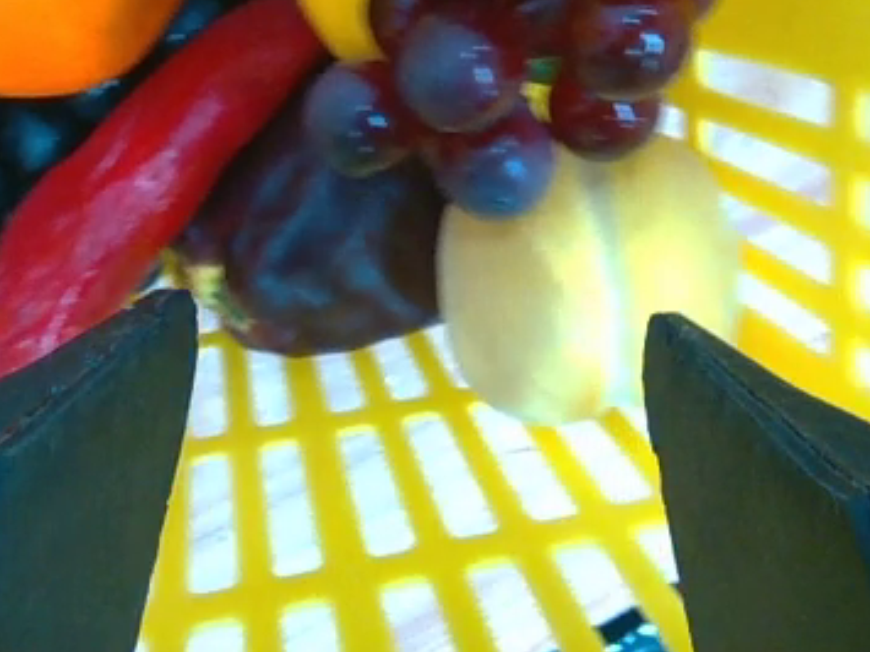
What lateral offset separates the yellow fruit @ (555, 290) from the gripper's fingertips in millimetres?
Answer:
About 23 mm to the right.
